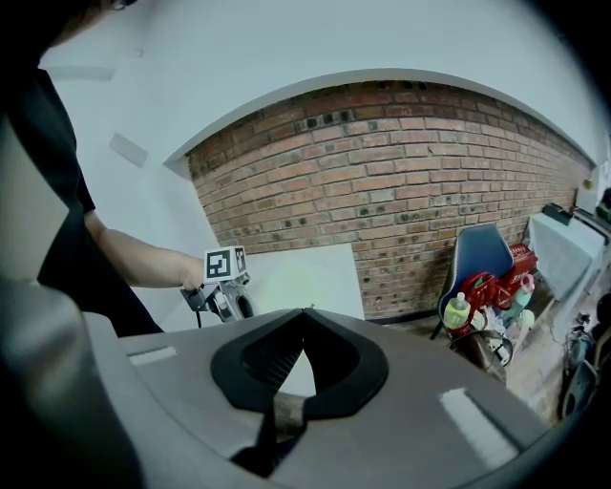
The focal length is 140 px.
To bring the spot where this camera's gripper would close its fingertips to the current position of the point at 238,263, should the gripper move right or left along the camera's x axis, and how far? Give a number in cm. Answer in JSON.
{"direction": "left", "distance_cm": 13.5}

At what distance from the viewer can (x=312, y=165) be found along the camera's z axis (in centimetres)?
57.1

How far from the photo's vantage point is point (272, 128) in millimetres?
519

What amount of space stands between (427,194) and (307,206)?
56.1cm

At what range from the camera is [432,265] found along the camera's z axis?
0.673 metres

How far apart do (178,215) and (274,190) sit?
55.5 centimetres

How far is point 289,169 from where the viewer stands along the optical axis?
59.3 cm

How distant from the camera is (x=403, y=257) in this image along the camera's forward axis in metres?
0.687

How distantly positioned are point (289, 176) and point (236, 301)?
1.757ft

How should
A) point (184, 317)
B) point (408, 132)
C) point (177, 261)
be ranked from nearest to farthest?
point (177, 261) → point (408, 132) → point (184, 317)

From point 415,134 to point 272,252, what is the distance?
0.906 metres

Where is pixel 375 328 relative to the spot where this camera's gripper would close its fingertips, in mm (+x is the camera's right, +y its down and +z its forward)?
(49, 1, -32)

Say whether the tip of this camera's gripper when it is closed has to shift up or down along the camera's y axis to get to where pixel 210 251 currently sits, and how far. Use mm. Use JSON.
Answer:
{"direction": "up", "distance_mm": 27}

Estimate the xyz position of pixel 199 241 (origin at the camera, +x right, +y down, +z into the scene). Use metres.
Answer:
(-0.632, 0.013, 0.734)

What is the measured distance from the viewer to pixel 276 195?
25.83 inches

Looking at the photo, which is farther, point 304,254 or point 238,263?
point 304,254

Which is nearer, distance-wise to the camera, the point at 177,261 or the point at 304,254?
the point at 177,261

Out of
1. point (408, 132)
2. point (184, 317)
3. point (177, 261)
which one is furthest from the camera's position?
point (184, 317)

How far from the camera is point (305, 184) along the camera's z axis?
2.010 ft

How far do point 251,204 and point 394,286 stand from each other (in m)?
0.953

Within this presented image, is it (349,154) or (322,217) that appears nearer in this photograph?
(349,154)

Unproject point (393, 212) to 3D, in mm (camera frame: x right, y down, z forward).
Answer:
(402, -121, 597)

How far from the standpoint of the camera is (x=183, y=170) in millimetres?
629

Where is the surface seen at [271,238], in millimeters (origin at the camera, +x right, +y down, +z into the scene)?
(-188, -4, 766)

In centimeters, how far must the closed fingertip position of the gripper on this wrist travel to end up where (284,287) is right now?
45.1

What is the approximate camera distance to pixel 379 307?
89.6 centimetres

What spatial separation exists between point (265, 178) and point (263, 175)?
0.064ft
